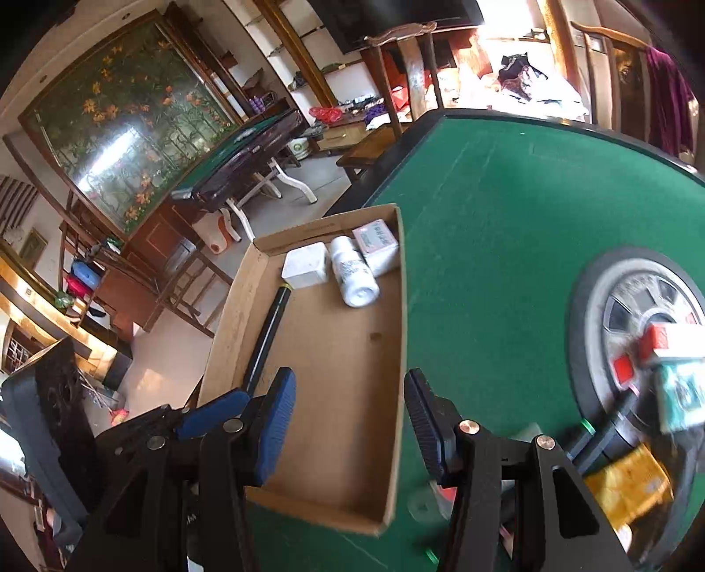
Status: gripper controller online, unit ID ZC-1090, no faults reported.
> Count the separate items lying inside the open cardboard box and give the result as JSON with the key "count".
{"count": 4}
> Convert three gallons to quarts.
12 quarts
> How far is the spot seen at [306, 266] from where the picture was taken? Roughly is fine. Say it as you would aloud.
Twenty-nine centimetres
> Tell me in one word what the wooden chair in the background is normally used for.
Sitting
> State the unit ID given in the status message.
The unit ID is ZC-1090.
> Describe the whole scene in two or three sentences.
Black gripper jaws with blue parts reach over a green-topped table, where an open cardboard box holds a few small items. More small objects are gathered around a round grey panel on the right. Behind the table is a cluttered room with wooden chairs, a folded table and a large decorated panel.
